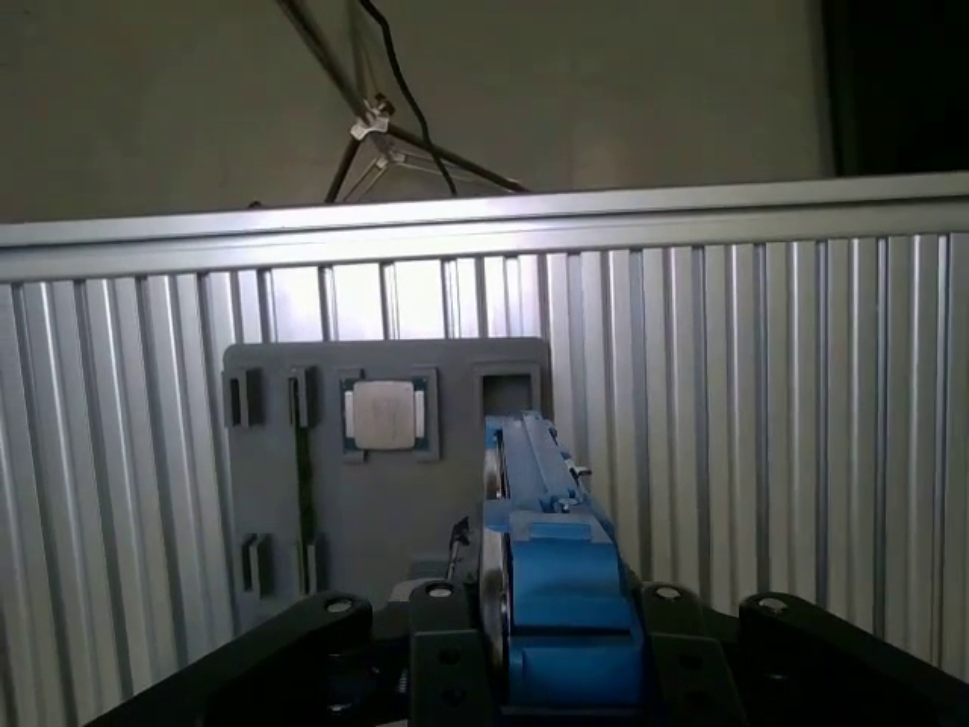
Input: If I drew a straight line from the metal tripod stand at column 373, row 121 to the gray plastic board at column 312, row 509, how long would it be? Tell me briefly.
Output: They're about 640 millimetres apart.
